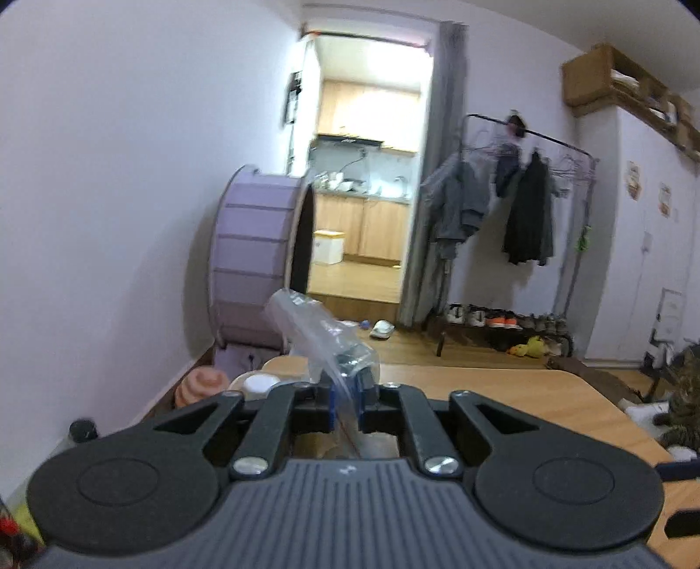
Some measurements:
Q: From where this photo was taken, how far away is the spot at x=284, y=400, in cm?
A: 9.7 cm
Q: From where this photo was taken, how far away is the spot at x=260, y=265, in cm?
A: 102.1 cm
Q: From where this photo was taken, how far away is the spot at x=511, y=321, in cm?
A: 186.8 cm
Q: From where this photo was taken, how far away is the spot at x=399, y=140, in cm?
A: 347.3 cm
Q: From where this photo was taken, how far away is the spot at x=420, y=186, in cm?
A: 184.7 cm
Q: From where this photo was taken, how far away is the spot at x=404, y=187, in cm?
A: 379.1 cm
